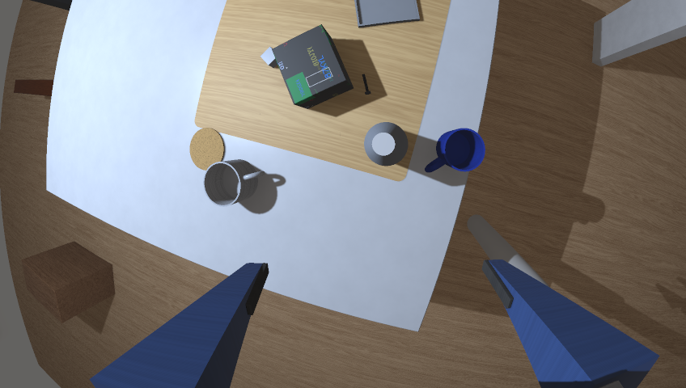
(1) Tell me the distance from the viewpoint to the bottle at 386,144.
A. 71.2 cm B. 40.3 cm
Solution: B
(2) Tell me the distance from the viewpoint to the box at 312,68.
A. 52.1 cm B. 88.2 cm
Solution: A
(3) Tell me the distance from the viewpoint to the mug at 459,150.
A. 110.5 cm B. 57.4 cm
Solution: B
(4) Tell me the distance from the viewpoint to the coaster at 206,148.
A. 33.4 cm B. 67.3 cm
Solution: B
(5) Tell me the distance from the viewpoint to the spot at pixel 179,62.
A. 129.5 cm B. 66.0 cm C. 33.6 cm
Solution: B
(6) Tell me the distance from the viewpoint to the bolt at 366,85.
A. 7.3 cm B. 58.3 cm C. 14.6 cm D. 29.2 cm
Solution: B
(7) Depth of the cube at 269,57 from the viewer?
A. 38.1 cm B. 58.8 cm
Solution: B
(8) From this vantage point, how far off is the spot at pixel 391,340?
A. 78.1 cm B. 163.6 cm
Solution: B
